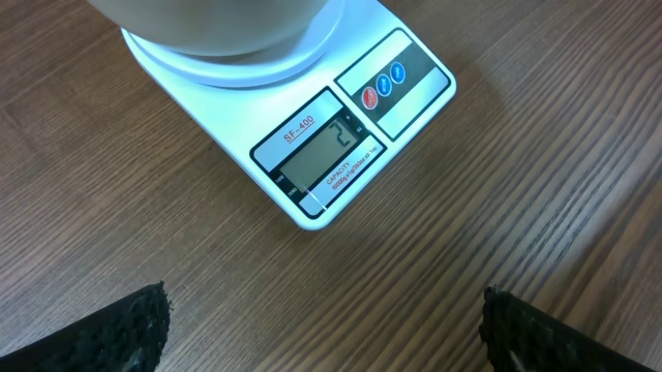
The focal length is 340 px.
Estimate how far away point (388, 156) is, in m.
0.214
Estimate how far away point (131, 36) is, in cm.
20.2
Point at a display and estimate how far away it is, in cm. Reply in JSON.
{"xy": [329, 145], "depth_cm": 20.7}
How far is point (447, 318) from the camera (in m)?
0.207
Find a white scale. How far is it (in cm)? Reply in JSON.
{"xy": [313, 106], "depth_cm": 20.9}
